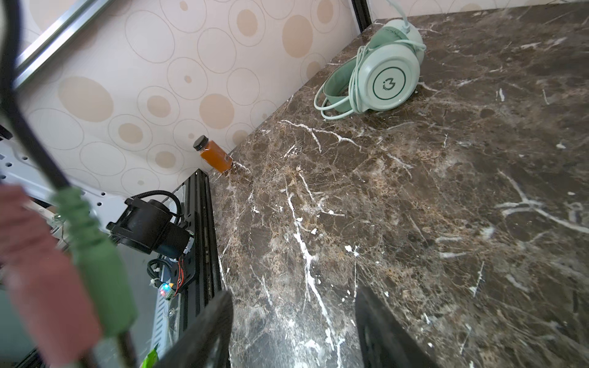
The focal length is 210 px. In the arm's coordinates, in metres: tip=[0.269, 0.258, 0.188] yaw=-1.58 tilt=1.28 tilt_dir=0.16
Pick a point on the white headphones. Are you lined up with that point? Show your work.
White headphones: pixel (379, 75)
Spot straight below the gripper: (380, 349)
Error right in the image: about 0.111 m
Error up in the image: about 0.325 m
Image right, in the arm's axes = (cos(yaw), sin(yaw)) = (cos(-1.58), sin(-1.58)) = (-0.009, -1.000)
Image up, in the arm's axes = (-sin(yaw), cos(yaw)) = (1.000, -0.009)
Move = error right * image right + error up * image up = 0.111 * (-0.009, -1.000) + 0.325 * (1.000, -0.009) = (0.324, -0.114) m
Goal = tip + move = (0.269, 0.258) + (0.324, -0.114) = (0.593, 0.144) m
Distance to move = sqrt(0.324^2 + (-0.114)^2) = 0.343 m
Lined up (within 0.02 m)? 0.343 >= 0.02, so no
